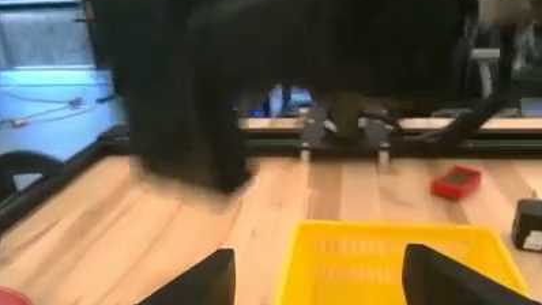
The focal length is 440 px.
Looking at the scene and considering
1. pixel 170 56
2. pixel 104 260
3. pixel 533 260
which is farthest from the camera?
pixel 104 260

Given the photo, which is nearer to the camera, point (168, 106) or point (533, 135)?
point (168, 106)

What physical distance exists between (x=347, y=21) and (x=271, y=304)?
270 mm

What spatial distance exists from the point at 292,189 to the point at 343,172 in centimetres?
8.3

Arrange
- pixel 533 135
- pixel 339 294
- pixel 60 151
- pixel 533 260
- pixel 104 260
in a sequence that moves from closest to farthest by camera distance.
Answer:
pixel 339 294 → pixel 533 260 → pixel 104 260 → pixel 533 135 → pixel 60 151

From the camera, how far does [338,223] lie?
0.342 m

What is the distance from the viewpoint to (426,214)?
0.463 metres

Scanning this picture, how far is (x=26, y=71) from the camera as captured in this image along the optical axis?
4841 millimetres

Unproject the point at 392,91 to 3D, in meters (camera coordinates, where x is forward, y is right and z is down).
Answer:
(0.133, 0.037, -0.018)

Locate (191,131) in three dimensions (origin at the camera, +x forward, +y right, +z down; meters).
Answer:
(0.114, -0.020, -0.005)

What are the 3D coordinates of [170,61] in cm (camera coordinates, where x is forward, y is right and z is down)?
(10.7, -2.4, -2.1)

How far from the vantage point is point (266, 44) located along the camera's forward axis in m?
0.109

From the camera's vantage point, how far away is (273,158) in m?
0.634

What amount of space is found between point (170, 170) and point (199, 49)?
37 mm

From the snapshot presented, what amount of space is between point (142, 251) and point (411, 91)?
356 mm

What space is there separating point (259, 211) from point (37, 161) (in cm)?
30.1

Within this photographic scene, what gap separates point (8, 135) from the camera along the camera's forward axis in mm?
3595

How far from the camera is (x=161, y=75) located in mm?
111

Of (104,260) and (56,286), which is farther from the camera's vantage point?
(104,260)

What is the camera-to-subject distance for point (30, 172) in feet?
1.880

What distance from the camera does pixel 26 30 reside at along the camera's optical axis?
15.467ft

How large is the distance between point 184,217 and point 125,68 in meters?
0.385
